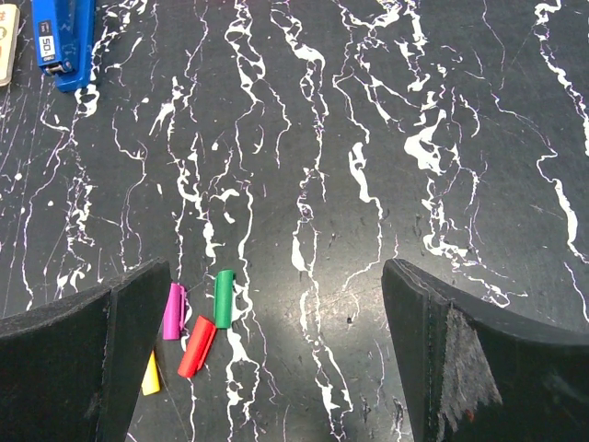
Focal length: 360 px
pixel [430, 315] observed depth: 10.0 cm
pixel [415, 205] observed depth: 27.5 cm
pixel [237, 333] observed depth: 26.3 cm
